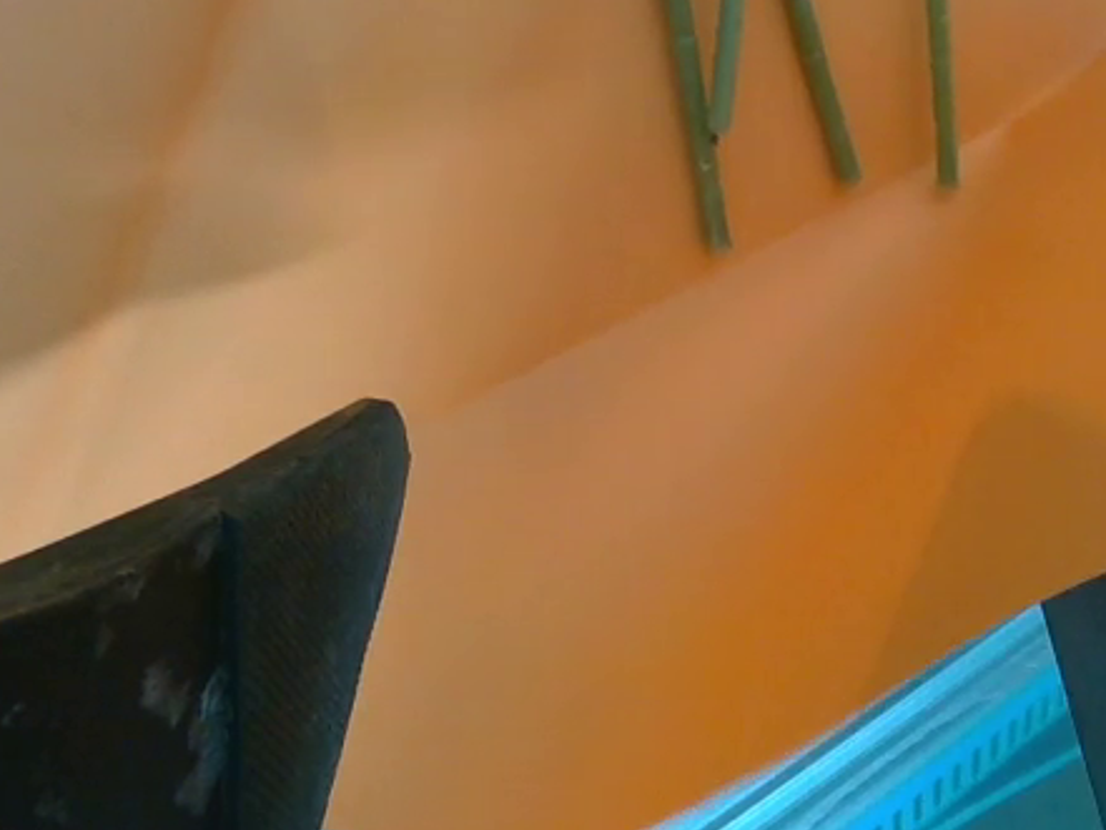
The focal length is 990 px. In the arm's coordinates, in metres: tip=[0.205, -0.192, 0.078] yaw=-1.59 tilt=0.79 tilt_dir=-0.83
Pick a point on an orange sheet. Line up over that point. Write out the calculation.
Orange sheet: at (289, 99)
Where the gripper would land: (507, 294)
Gap right in the picture: about -0.038 m
Gap up in the picture: about 0.044 m
Picture right, in the arm's axes = (cos(yaw), sin(yaw)) = (cos(-1.59), sin(-1.59)) = (-0.019, -1.000)
Picture up, in the arm's axes = (-sin(yaw), cos(yaw)) = (1.000, -0.019)
Move = gap right * picture right + gap up * picture up = -0.038 * (-0.019, -1.000) + 0.044 * (1.000, -0.019) = (0.045, 0.037) m
New position = tip + move = (0.205, -0.192) + (0.045, 0.037) = (0.250, -0.155) m
Distance to move = sqrt(0.045^2 + 0.037^2) = 0.058 m
Lined up already (within 0.02 m)? 0.058 >= 0.02, so no
